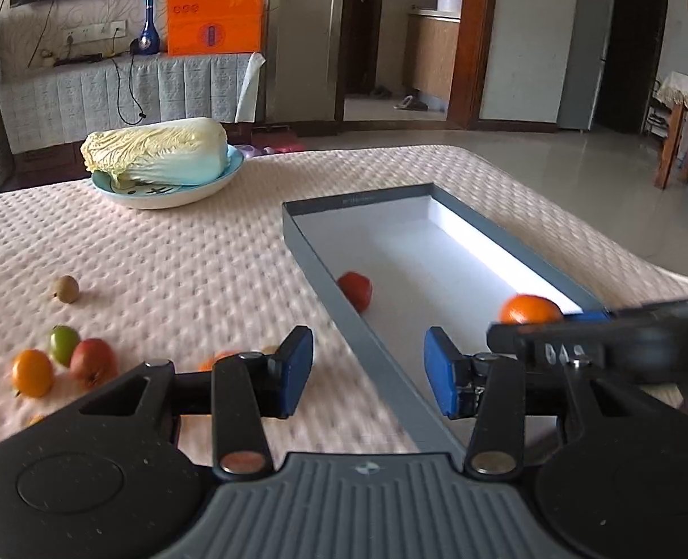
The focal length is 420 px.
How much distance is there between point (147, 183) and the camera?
49.5 centimetres

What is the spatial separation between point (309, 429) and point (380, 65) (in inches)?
144.58

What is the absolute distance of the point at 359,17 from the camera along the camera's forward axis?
3.05 m

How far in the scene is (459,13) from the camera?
2586 millimetres

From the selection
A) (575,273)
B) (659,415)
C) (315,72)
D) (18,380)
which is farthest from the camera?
(315,72)

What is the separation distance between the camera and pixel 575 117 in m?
2.95

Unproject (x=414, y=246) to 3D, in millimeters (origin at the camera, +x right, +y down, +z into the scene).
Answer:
(70, -33, 414)

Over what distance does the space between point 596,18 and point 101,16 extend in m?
3.43

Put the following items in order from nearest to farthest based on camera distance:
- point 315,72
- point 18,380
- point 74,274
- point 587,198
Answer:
point 18,380
point 74,274
point 587,198
point 315,72

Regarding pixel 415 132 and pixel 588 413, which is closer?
pixel 588 413

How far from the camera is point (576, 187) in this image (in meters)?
2.00

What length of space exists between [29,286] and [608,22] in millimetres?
3882

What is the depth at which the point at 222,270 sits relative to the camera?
36.9 centimetres

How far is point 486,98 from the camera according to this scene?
8.363 ft

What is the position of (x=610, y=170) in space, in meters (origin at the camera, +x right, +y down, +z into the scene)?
(1.749, -0.684, 2.316)

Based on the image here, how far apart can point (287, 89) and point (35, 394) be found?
7.024 feet

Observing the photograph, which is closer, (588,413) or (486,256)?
(588,413)

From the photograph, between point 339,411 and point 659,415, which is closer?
point 659,415

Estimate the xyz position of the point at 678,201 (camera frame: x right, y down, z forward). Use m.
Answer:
(2.071, -0.432, 1.994)

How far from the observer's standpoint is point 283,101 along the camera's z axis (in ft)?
6.89

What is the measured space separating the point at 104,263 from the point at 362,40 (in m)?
3.46

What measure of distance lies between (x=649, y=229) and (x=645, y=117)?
2.48 m

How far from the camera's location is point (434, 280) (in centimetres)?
36.6
